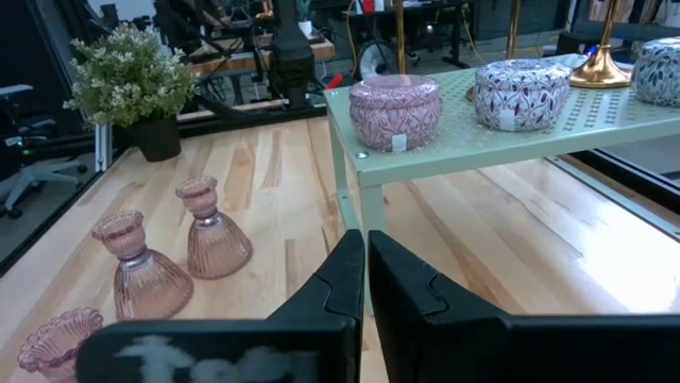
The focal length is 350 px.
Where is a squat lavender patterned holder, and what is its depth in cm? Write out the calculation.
Location: (395, 107)
Edges: (350, 115), (441, 110)
Span in the image = √((441 - 350)² + (115 - 110)²) = 91 px
Real span ≈ 6.0 cm
Depth = focal length × real span / span in the image = 350 × 6.0 / 91 = 23.1 cm
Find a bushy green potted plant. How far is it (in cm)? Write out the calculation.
Location: (133, 89)
Edges: (109, 123), (158, 45)
Span in the image = √((158 - 109)² + (123 - 45)²) = 92 px
Real span ≈ 14.6 cm
Depth = focal length × real span / span in the image = 350 × 14.6 / 92 = 55.5 cm
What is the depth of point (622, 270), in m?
0.30
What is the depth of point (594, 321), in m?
0.04
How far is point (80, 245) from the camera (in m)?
0.42
